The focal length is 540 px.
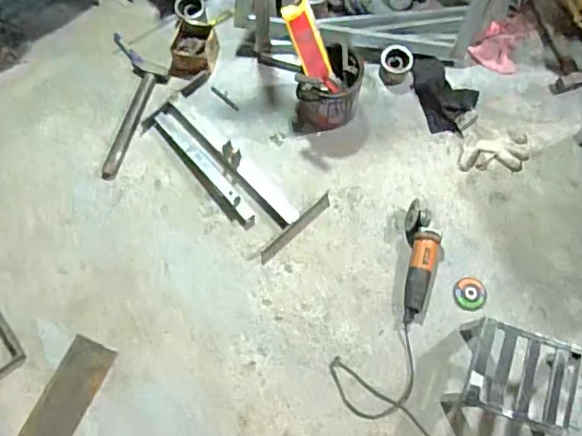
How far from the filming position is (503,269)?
1.436 m

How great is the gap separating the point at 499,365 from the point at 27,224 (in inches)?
49.14

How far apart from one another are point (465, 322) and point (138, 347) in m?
0.841

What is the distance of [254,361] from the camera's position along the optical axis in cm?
136.5

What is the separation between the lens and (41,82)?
160.0cm

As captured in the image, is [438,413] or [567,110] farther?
[567,110]

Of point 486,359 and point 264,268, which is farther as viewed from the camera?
point 264,268

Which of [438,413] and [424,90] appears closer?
[438,413]

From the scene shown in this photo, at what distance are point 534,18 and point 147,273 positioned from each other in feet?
4.556

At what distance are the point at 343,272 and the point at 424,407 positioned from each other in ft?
1.274

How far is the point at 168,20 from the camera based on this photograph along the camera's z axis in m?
1.609

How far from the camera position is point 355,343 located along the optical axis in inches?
54.42

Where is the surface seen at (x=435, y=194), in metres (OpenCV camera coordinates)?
(0.398, -0.066, 1.487)

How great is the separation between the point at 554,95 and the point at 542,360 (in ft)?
2.631

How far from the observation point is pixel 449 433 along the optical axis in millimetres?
1315

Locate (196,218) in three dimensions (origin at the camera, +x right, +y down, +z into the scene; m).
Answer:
(-0.258, 0.001, 1.481)

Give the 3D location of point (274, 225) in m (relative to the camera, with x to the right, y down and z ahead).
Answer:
(-0.046, 0.022, 1.465)

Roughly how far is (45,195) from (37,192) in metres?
0.026

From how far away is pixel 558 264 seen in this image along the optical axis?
1433 millimetres

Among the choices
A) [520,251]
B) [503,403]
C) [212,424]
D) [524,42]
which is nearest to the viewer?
[503,403]

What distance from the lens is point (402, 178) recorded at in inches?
59.60

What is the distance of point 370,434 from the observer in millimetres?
1327

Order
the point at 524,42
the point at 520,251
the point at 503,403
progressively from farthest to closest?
the point at 524,42 → the point at 520,251 → the point at 503,403
